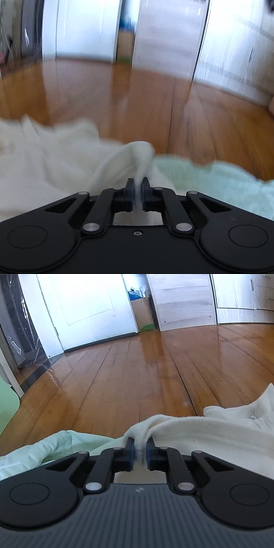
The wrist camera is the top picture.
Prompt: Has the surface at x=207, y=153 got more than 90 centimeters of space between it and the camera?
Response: no

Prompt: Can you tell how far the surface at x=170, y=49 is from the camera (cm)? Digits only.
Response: 96.1

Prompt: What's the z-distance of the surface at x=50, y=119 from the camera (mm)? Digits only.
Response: 494

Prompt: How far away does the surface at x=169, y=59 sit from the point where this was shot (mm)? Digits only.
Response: 1007

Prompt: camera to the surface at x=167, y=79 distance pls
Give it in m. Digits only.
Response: 0.970

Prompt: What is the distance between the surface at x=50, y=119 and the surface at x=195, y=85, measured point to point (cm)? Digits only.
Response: 86.6

